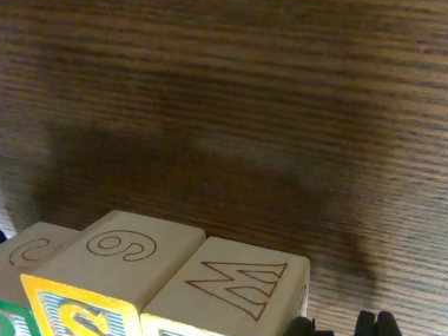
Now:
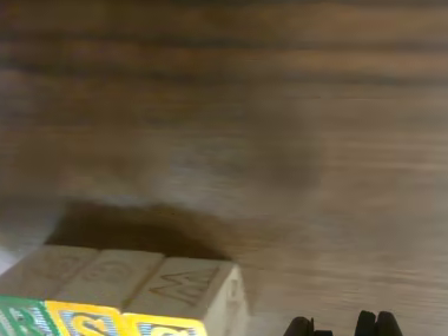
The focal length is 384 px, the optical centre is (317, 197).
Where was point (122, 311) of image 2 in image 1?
[139, 310]
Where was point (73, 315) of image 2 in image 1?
[62, 302]
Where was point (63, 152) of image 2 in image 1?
[85, 57]
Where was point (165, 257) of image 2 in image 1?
[208, 235]
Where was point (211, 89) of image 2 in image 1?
out of view
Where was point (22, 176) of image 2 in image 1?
[20, 86]
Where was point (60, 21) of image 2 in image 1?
out of view
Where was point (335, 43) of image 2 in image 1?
out of view
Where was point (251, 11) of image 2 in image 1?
out of view
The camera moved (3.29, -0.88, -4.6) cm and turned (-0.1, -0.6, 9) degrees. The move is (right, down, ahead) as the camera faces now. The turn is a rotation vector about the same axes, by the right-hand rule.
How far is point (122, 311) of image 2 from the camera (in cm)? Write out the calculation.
In image 1: (139, 310)
Lens distortion: small
Without the rotation = (139, 310) rotated by (0.1, 0.6, -9) degrees = (164, 335)
Shift in x = 164 - 122 = 42 px
Pixels from centre = 164 - 317 = -153 px
Depth = (focal length × move right - pixels from centre × move ahead) / shift = (384 × 3.29 - (-153) × (-4.6)) / 42 = (1263.36 - 703.8) / 42 = 559.56 / 42 = 13.3 cm
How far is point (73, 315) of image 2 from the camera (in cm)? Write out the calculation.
In image 1: (62, 302)
Lens distortion: small
Without the rotation = (62, 302) rotated by (0.1, 0.6, -9) degrees = (87, 339)
Shift in y = 339 - 315 = 24 px
Pixels from centre = 339 - 197 = 142 px
Depth = (focal length × move down - pixels from centre × move ahead) / shift = (384 × (-0.88) - 142 × (-4.6)) / 24 = (-337.92 - (-653.2)) / 24 = 315.28 / 24 = 13.1 cm
